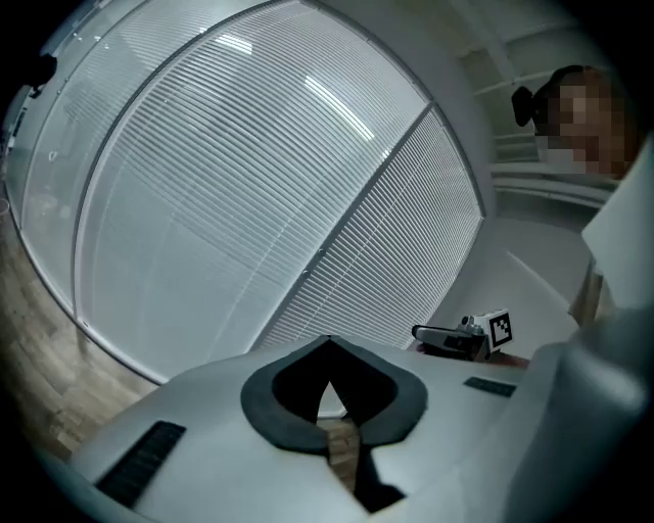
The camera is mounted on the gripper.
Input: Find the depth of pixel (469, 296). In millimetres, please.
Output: 1048
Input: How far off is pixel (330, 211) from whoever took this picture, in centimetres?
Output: 62.1
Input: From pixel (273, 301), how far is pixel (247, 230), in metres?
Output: 0.316
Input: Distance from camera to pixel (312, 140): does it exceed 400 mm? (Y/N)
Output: Y
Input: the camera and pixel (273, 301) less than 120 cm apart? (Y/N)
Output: Y
